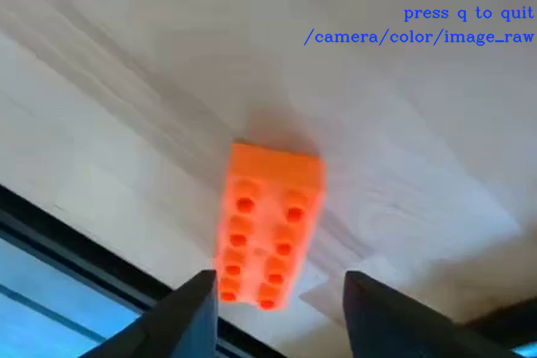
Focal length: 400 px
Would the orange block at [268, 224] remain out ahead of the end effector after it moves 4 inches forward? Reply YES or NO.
NO
